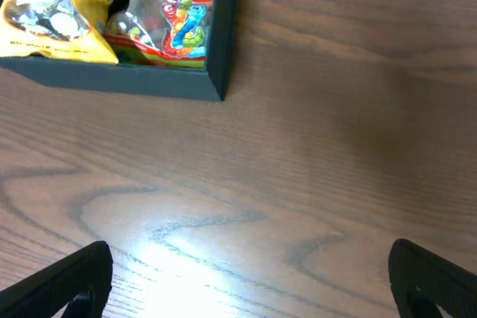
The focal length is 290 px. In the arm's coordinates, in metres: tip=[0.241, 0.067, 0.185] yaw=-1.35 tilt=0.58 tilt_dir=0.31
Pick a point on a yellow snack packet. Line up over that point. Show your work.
Yellow snack packet: pixel (51, 27)
Going straight down, the gripper lands at: (258, 222)
Error right in the image ≈ -0.173 m
Error up in the image ≈ 0.164 m
Image right, in the arm's axes = (cos(yaw), sin(yaw)) = (cos(-1.35), sin(-1.35)) = (0.219, -0.976)
Image up, in the arm's axes = (-sin(yaw), cos(yaw)) = (0.976, 0.219)
Move = error right · image right + error up · image up = -0.173 · (0.219, -0.976) + 0.164 · (0.976, 0.219) = (0.122, 0.205) m
Goal = tip + move = (0.241, 0.067) + (0.122, 0.205) = (0.363, 0.272) m
Length of the move = √(0.122² + 0.205²) = 0.239 m
Lined up before moving (within 0.02 m)? 0.239 ≥ 0.02, so no
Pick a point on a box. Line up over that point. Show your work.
Box: pixel (181, 83)
Going straight down, the gripper lands at: (258, 222)
Error right in the image ≈ -0.068 m
Error up in the image ≈ 0.125 m
Image right, in the arm's axes = (cos(yaw), sin(yaw)) = (cos(-1.35), sin(-1.35)) = (0.219, -0.976)
Image up, in the arm's axes = (-sin(yaw), cos(yaw)) = (0.976, 0.219)
Move = error right · image right + error up · image up = -0.068 · (0.219, -0.976) + 0.125 · (0.976, 0.219) = (0.107, 0.094) m
Goal = tip + move = (0.241, 0.067) + (0.107, 0.094) = (0.348, 0.161) m
Length of the move = √(0.107² + 0.094²) = 0.142 m
Lined up before moving (within 0.02 m)? 0.142 ≥ 0.02, so no
